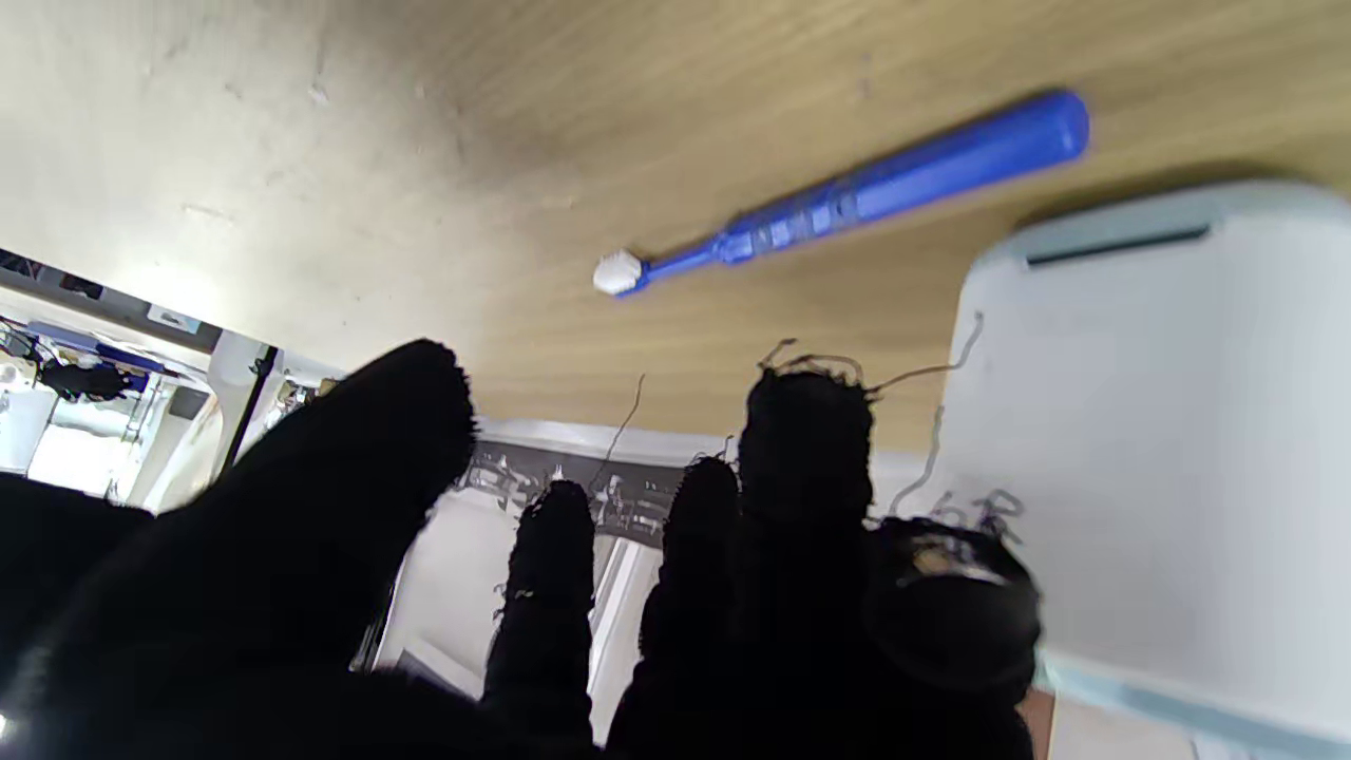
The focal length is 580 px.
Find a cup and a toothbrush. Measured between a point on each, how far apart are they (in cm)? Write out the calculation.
Cup: at (1150, 444), depth ≈ 12.1 cm
Toothbrush: at (844, 195), depth ≈ 16.1 cm
Gap in the image plane ≈ 8.5 cm
Depth gap = 16.1 - 12.1 = 4.0 cm
Straight-line distance = sqrt(gap in the image plane^2 + depth gap^2) = sqrt(8.5^2 + 4.0^2) = 9.4 cm
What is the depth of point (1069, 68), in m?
0.116
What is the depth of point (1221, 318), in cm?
11.9
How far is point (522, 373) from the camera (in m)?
0.563
